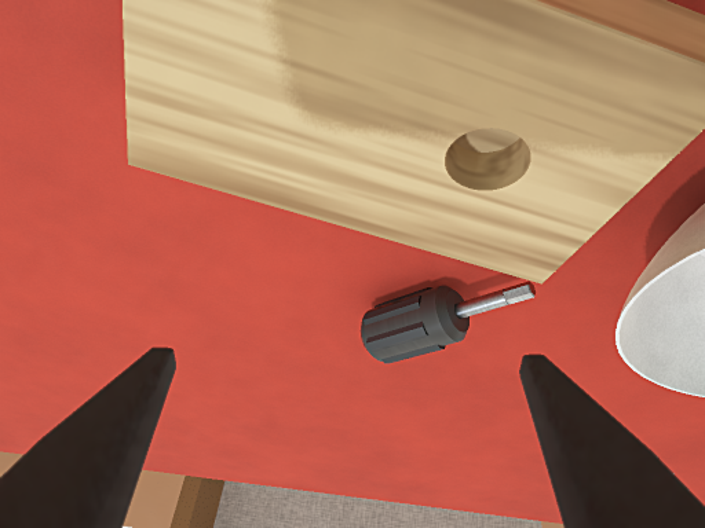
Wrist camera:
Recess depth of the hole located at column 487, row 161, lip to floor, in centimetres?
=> 1.5cm.
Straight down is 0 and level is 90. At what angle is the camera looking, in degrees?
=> 54 deg.
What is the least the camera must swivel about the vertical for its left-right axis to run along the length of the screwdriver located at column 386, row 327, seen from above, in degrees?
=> 40 deg.
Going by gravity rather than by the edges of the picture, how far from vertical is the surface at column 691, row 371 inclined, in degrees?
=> 28 deg.
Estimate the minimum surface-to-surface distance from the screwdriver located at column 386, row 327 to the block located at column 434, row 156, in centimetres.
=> 1.4cm.
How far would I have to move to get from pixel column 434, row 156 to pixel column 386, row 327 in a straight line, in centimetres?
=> 9.9cm.
